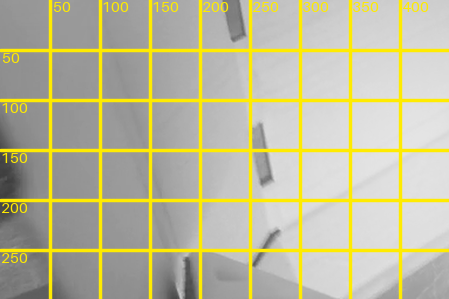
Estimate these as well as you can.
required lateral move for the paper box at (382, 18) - right
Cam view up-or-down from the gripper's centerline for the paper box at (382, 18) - up
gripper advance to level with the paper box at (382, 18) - 6 centimetres
